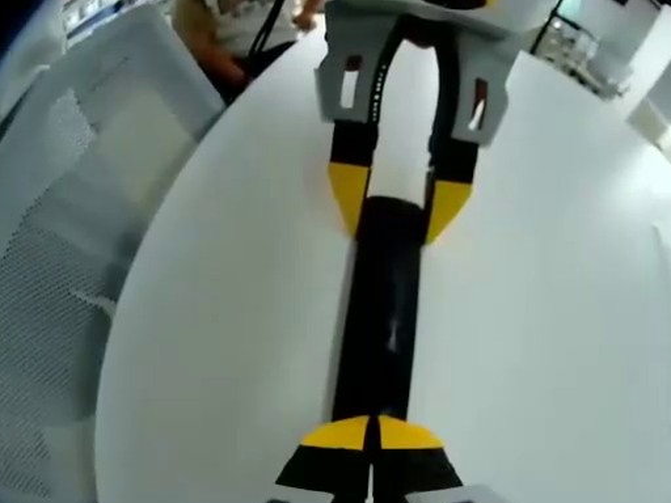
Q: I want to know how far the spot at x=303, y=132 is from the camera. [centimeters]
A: Around 21.9cm.
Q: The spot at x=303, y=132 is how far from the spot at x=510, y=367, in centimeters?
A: Around 23.5cm.
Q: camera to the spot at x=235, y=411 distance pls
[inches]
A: Around 5.1in.
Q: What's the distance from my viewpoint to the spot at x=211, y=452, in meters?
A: Around 0.118m.
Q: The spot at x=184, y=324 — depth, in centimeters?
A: Around 15.1cm.
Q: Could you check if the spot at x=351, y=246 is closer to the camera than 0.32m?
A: Yes.
